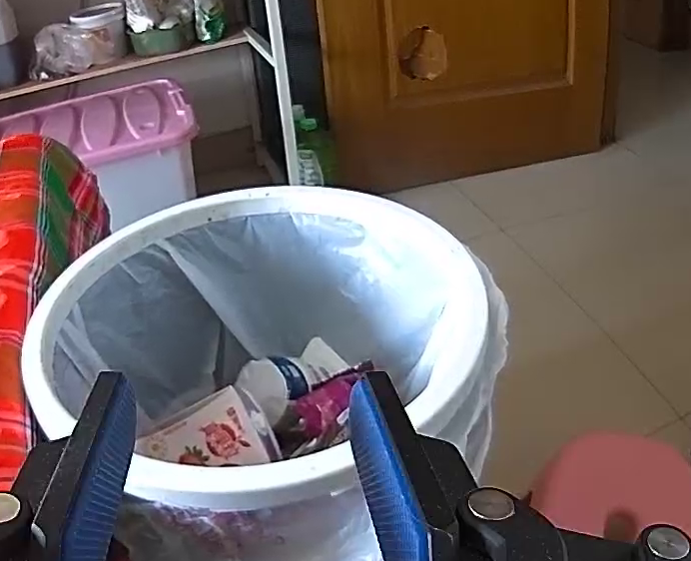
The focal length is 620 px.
<question>How far is the surface at x=681, y=519 to the surface at x=371, y=247?
Options: 25.2 cm | 14.0 cm | 7.7 cm | 45.5 cm</question>
<answer>45.5 cm</answer>
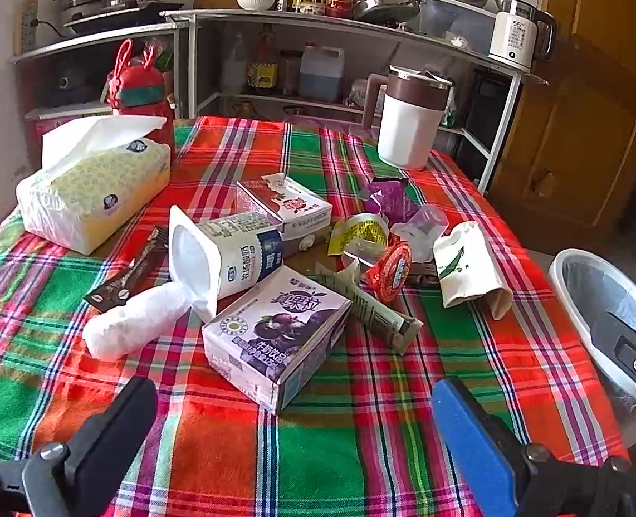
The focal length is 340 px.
<question>How far is the surface at x=139, y=388 to the surface at x=510, y=256?
Options: 39.9 cm | 22.0 cm | 72.2 cm | 130.7 cm</question>
<answer>39.9 cm</answer>
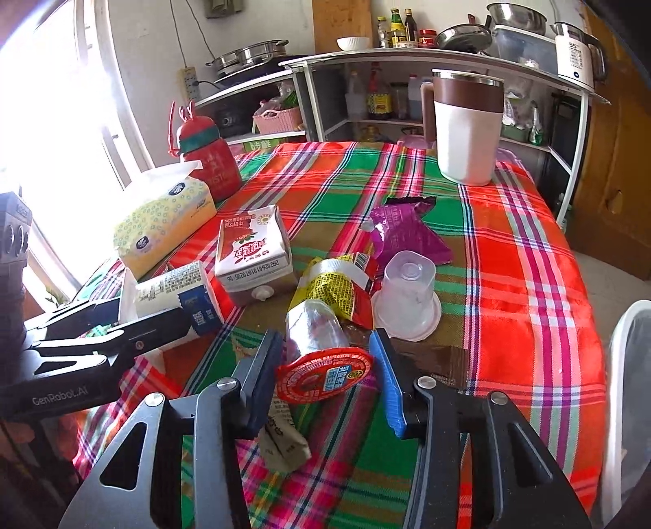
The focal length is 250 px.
<question>How far is the surface at x=416, y=189 to the surface at x=156, y=215?
Options: 15.9 cm | 28.9 cm | 8.7 cm</question>
<answer>28.9 cm</answer>
